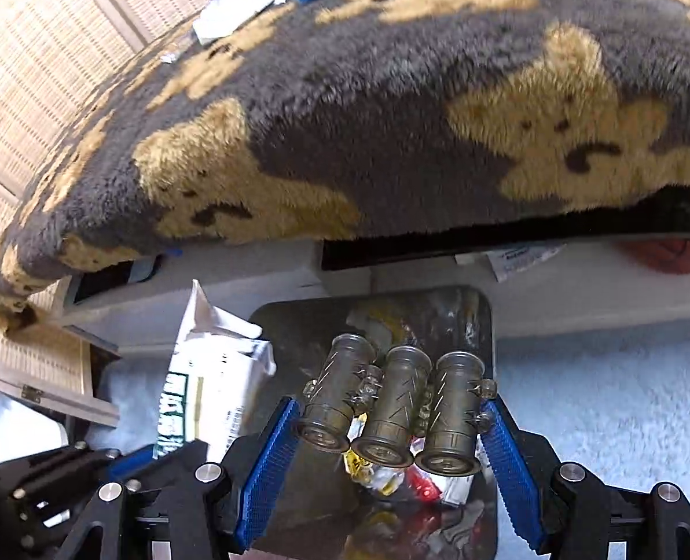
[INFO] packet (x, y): [208, 374]
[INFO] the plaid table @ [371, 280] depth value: not in this picture
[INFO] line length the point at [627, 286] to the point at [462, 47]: 38.6 cm
